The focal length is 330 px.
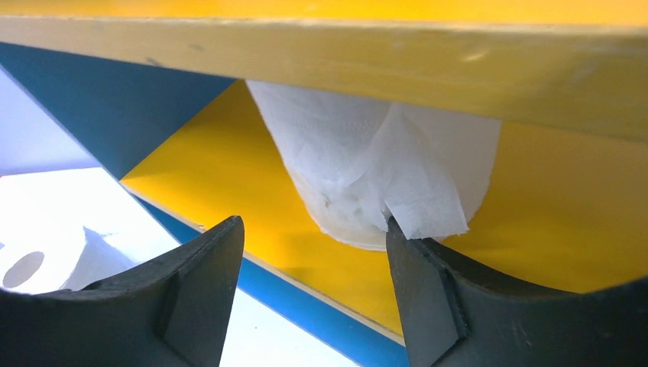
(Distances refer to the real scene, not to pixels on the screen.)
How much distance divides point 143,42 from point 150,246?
1.268 ft

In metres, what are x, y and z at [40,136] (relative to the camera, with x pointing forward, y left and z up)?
(0.530, 0.454, 0.075)

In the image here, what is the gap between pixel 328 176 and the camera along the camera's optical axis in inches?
5.04

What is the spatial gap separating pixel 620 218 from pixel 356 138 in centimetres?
13.7

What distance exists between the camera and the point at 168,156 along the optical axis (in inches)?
10.77

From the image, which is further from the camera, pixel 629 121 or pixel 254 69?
pixel 254 69

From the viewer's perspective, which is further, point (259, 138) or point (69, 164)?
point (69, 164)

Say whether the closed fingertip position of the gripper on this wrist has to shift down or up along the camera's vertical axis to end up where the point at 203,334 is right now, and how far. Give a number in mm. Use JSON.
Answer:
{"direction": "down", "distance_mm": 27}

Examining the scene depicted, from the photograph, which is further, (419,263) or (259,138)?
(259,138)

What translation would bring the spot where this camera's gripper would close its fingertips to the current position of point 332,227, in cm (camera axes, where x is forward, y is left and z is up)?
(1.7, -0.8, -0.4)

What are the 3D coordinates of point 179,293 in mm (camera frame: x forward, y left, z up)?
(81, 35, -27)

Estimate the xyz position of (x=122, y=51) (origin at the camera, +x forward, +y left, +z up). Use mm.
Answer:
(86, 52, 35)

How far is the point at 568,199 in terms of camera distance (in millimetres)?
163

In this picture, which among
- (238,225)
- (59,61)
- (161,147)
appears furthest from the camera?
(161,147)

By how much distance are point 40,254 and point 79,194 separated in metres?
0.266

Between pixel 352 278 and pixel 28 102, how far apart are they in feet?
1.856

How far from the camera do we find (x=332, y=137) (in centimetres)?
11.2

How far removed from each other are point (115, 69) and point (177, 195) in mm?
107

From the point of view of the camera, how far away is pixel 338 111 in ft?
0.336

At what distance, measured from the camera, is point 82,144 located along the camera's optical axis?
0.241 metres

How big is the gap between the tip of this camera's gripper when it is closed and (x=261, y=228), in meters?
0.058

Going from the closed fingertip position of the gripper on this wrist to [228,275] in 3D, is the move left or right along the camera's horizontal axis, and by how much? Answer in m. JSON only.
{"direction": "left", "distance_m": 0.032}

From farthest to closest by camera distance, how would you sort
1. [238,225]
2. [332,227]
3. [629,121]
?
[332,227]
[238,225]
[629,121]

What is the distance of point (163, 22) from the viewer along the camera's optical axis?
0.219ft

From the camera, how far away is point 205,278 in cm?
9.8

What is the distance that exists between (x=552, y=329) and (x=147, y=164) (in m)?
0.290

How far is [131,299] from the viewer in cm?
6.1
